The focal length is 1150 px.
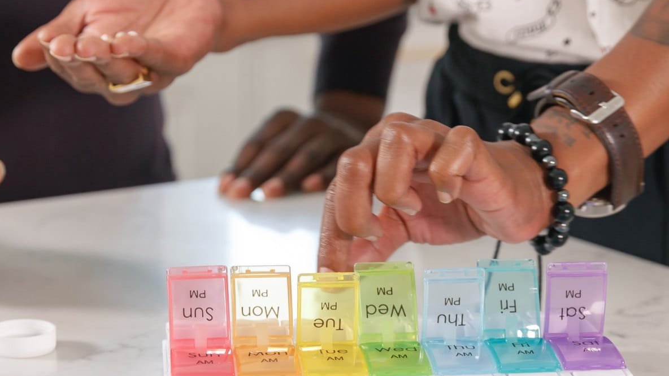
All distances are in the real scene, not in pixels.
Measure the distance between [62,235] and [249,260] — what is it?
0.21 meters

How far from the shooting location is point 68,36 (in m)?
0.98

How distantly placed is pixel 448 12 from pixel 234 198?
30 centimetres

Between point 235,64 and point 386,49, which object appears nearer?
point 386,49

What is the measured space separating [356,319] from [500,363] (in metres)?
0.09

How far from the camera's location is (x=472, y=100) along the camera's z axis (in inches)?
48.5

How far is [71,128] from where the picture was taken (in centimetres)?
149

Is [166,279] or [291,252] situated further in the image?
[291,252]

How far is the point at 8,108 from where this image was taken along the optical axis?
56.6 inches

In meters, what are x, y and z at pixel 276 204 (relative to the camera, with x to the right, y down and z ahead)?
(-0.06, 0.02, 1.22)

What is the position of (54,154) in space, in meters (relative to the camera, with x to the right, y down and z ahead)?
(-0.36, -0.04, 1.49)

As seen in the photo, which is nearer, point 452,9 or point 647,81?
point 647,81

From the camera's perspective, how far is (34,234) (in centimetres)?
110

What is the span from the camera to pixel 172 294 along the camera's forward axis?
0.73 m

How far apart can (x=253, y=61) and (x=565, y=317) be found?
218 cm

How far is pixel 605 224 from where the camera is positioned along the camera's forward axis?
1206 mm

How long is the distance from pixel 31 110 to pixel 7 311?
1.98ft

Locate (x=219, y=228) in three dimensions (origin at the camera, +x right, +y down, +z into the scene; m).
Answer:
(-0.11, 0.04, 1.12)

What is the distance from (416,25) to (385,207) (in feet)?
8.03

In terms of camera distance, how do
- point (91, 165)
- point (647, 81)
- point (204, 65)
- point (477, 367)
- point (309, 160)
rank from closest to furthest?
1. point (477, 367)
2. point (647, 81)
3. point (309, 160)
4. point (91, 165)
5. point (204, 65)

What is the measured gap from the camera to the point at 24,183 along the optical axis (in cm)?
148

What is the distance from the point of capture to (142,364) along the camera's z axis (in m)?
0.79

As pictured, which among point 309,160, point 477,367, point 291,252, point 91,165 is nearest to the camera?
point 477,367
